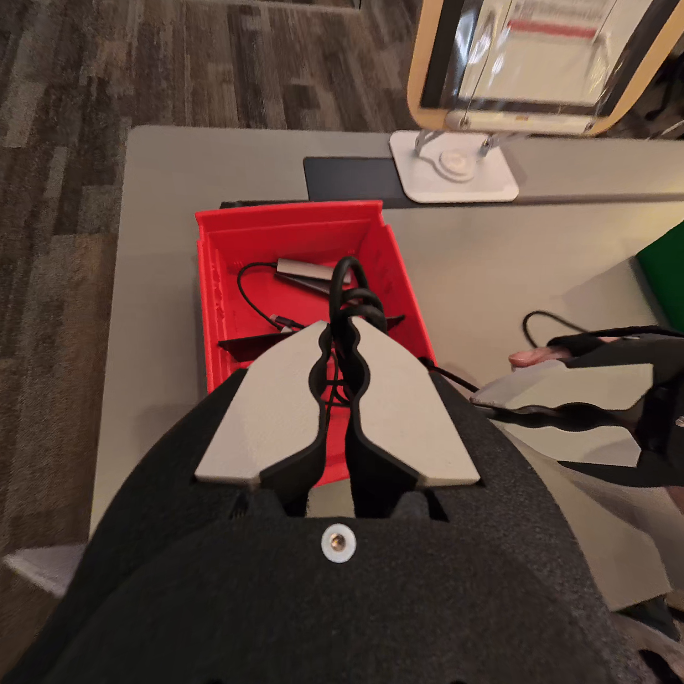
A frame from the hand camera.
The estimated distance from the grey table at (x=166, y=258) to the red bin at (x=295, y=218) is 196 mm.
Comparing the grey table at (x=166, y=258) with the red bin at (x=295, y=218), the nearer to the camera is the red bin.
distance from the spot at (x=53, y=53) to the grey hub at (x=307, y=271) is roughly 2317 mm
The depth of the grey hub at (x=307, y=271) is 392 mm.
